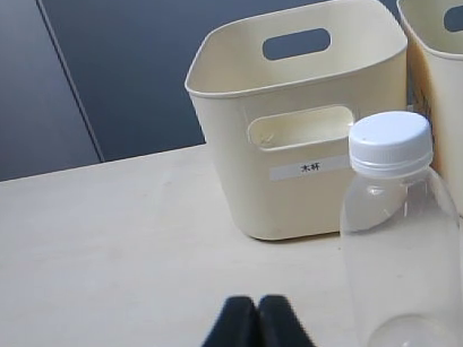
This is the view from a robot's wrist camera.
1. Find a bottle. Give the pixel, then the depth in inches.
400,250, 12 inches
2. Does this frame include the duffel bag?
No
